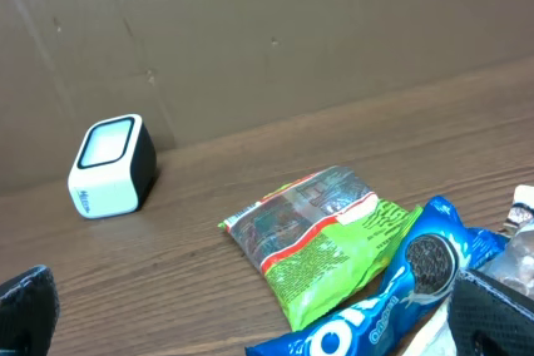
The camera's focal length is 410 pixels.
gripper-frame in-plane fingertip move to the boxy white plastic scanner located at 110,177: left: 17 centimeters, down: 18 centimeters
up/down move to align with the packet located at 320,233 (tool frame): down: 14 centimeters
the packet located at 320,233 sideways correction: right: 6 centimeters
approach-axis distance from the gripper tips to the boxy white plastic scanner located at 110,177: 36 centimeters
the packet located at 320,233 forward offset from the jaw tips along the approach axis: 20 centimeters
